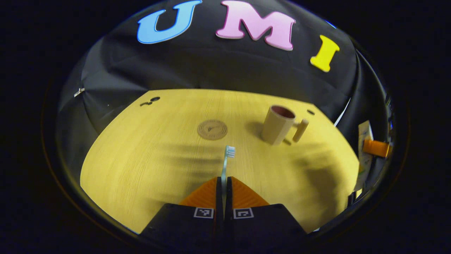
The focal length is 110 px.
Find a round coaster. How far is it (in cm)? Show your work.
Position in the image: (211, 129)
Edge pixels: (197, 129), (227, 129)
Size in pixels = 227 - 197 = 30 px
Physical size ~ 9.5 cm
Distance from the camera = focal length * physical size / size in pixels = 110 * 9.5 / 30 = 34.8 cm
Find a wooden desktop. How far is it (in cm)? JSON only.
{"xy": [148, 162], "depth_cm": 22.0}
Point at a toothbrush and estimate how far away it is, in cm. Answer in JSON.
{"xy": [228, 153], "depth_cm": 18.0}
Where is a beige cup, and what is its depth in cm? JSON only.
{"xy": [278, 124], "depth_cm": 25.3}
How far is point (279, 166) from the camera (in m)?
0.246
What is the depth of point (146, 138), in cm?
28.2
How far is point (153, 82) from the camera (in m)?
0.495
